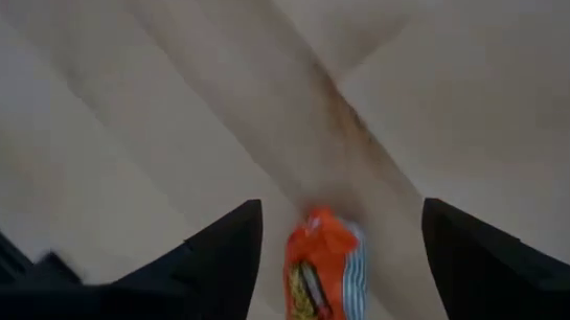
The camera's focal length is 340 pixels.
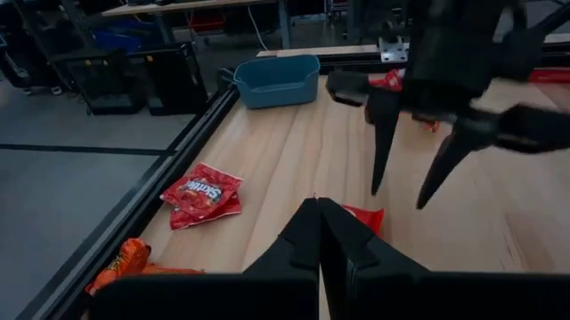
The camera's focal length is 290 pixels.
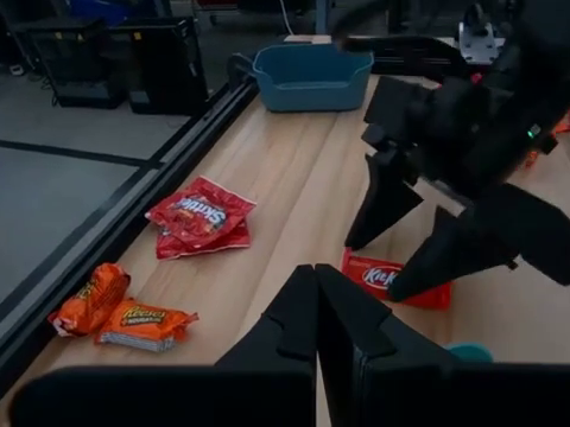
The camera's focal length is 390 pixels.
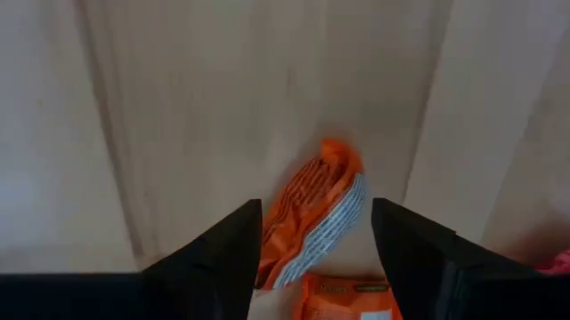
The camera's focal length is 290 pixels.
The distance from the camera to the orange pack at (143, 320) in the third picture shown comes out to 10.2 inches.
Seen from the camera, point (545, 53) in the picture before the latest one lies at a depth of 7.2 inches.
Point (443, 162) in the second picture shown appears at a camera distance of 9.2 inches.
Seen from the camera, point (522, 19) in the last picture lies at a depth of 4.2 inches.
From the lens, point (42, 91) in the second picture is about 134.1 inches away.
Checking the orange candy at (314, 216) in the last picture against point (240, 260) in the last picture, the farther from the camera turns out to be the orange candy at (314, 216) in the last picture.
